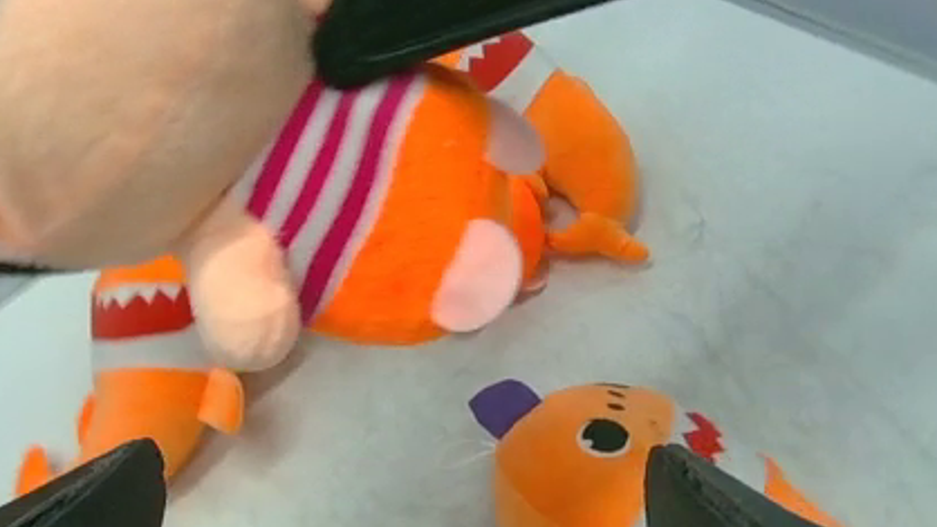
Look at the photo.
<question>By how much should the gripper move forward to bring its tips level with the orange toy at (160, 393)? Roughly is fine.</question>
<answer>Depth-wise, along the approach, the orange toy at (160, 393) lies in front of the fingers by 210 mm.</answer>
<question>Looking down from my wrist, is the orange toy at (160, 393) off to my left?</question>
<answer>Yes</answer>
